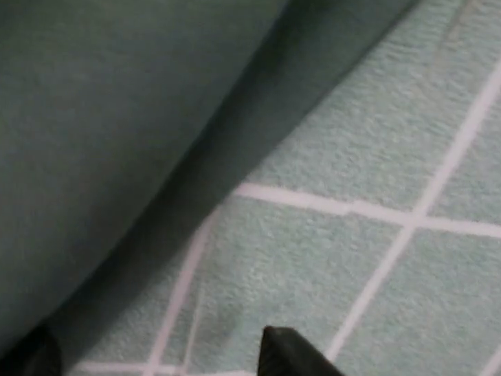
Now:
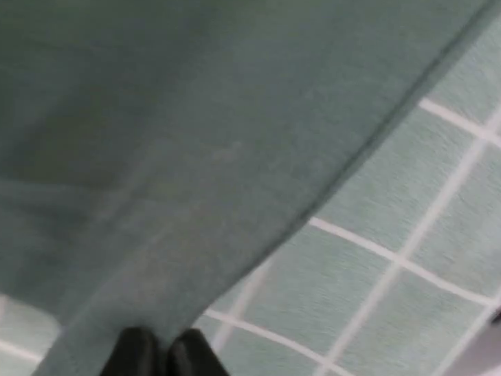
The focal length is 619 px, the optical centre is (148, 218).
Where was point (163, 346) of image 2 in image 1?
on the gripper
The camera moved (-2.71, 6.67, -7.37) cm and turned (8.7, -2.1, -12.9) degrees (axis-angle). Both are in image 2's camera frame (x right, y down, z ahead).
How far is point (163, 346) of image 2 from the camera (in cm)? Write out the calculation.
Match in image 1: it moves with the camera, so can't triangulate
Estimated depth ≈ 10.7 cm
